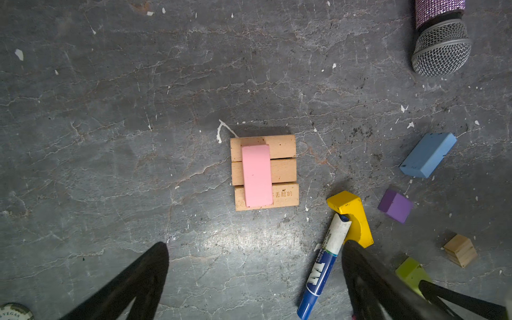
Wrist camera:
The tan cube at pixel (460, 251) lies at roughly 25.0 cm from the camera.
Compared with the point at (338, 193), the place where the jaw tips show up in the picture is lower.
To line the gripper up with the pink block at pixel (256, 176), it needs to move 0.3 cm to the right.
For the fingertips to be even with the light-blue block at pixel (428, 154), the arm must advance 13.3 cm.
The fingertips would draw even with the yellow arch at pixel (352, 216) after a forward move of 9.5 cm.
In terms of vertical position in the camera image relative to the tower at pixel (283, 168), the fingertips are further down.
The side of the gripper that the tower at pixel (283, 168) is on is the right.
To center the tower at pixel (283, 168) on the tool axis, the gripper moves 3.4 cm to the right and 2.1 cm down.
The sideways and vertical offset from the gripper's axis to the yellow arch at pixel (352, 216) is 11.8 cm to the right and 7.3 cm down.
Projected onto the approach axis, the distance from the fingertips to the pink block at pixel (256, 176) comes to 9.5 cm.
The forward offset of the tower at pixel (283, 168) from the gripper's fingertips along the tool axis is 11.4 cm.
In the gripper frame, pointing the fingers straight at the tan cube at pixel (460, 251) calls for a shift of 28.9 cm to the right and 14.1 cm down.
